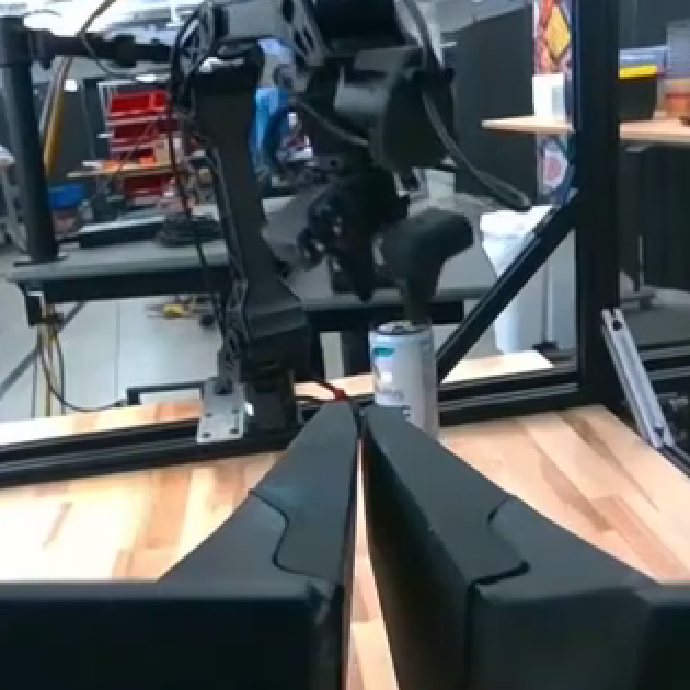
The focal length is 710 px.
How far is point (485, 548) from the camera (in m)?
0.063
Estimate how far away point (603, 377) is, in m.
0.788
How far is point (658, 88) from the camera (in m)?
2.996
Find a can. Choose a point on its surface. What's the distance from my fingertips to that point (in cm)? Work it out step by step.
Where the fingertips would meet: at (359, 435), depth ≈ 11.0 cm
Can: at (401, 338), depth ≈ 61.9 cm
Ahead = object depth − fingertip depth = 61.9 − 11.0 = 50.9 cm
Right of the fingertips ≈ 8.5 cm
Down from the fingertips ≈ 0.5 cm
Distance = √(ahead² + right² + down²) = √(50.9² + 8.5² + 0.5²) = 51.6 cm
